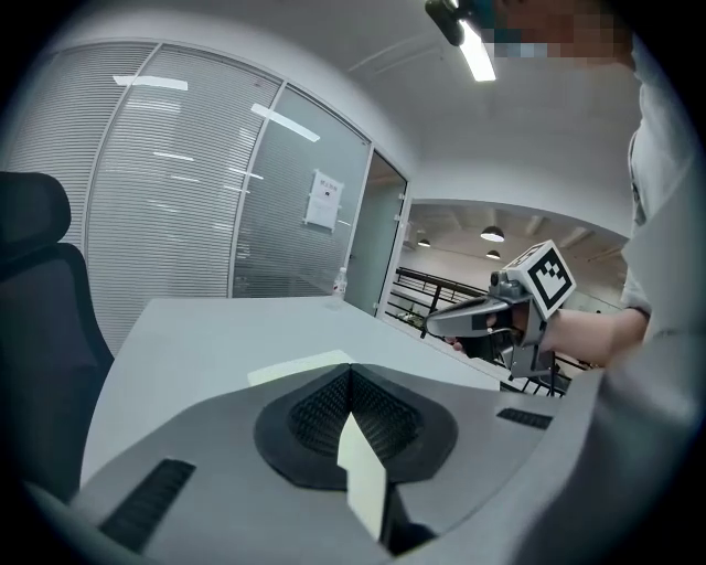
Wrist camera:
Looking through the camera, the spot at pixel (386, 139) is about 5 feet away.
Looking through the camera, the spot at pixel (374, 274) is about 8 feet away.
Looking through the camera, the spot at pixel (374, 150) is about 5 feet away.
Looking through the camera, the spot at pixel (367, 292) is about 8 feet away.
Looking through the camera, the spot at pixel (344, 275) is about 3 feet away.
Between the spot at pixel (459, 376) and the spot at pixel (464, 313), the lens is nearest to the spot at pixel (464, 313).
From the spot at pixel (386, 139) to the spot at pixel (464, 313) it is 8 feet.
